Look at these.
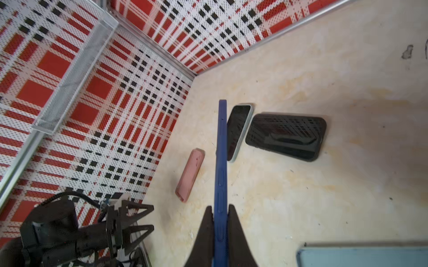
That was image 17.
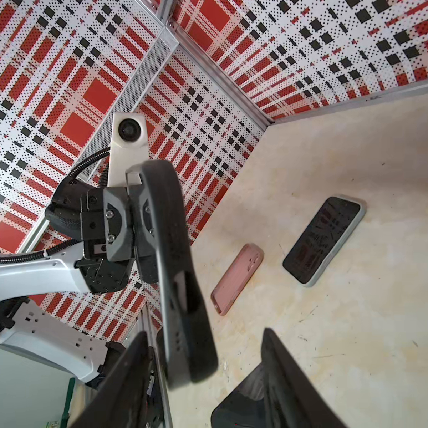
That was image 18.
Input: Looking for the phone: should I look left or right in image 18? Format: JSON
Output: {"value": "right"}
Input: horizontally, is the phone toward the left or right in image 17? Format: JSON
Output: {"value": "right"}
